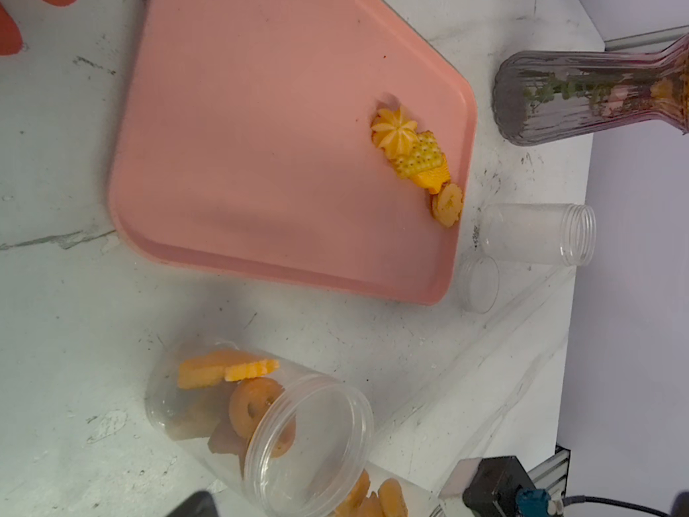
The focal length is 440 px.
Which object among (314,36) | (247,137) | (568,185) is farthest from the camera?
(568,185)

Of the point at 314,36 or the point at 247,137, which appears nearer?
the point at 247,137

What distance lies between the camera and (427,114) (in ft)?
1.41

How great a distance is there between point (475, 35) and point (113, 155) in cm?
37.8

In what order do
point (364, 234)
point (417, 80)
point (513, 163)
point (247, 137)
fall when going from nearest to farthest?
point (247, 137)
point (364, 234)
point (417, 80)
point (513, 163)

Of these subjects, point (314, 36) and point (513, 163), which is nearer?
point (314, 36)

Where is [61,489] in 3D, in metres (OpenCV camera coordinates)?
(-0.141, 0.113, 0.272)

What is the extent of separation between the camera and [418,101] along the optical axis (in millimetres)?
419

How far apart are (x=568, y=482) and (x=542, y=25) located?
0.75m

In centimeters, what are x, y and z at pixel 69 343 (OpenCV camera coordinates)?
(-13.5, 4.1, 26.9)

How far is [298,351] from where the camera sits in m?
0.36

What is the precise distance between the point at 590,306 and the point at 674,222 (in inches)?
8.13

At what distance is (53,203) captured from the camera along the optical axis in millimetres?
259

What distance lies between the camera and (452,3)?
1.458ft

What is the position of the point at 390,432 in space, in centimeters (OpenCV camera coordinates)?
(4.8, 16.0, 43.8)

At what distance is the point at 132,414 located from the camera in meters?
0.29

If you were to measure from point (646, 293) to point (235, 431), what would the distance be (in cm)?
73.8

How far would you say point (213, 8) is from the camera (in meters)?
0.29

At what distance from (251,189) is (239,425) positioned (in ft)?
0.47

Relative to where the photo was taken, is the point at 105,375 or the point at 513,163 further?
the point at 513,163

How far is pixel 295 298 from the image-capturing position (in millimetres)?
354

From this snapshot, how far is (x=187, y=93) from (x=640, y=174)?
757 millimetres

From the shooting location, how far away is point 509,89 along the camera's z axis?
490 mm
